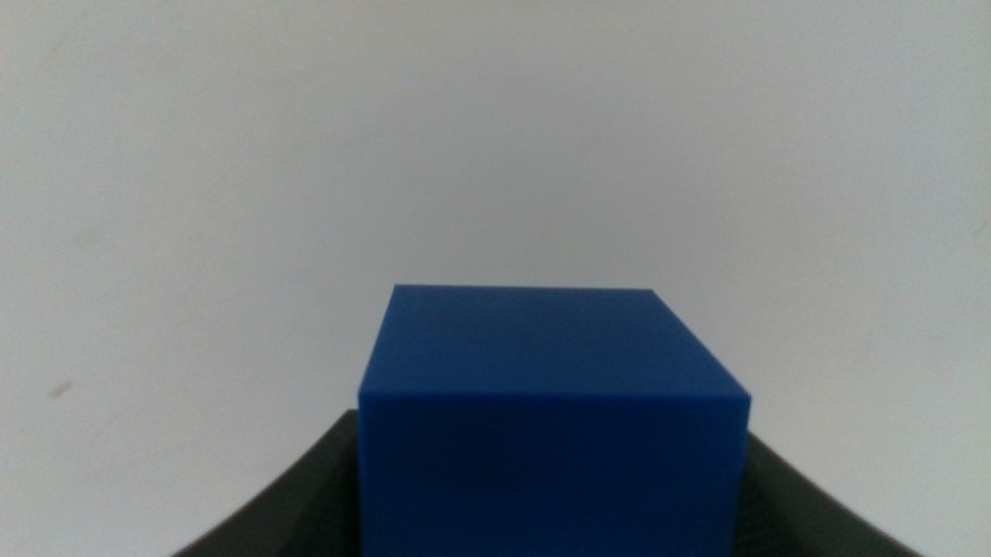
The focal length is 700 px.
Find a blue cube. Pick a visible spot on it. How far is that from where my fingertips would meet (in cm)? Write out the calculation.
Where the fingertips would meet: at (534, 463), depth ≈ 11.9 cm
Blue cube: at (552, 407), depth ≈ 10.6 cm
Ahead = object depth - fingertip depth = 10.6 - 11.9 = -1.3 cm
Right of the fingertips ≈ 0.2 cm
Down from the fingertips ≈ -1.2 cm
Distance = √(ahead² + right² + down²) = √((-1.3)² + 0.2² + (-1.2)²) = 1.8 cm
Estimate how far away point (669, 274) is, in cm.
27.3
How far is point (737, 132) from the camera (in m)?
0.263
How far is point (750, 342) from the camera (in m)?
0.278
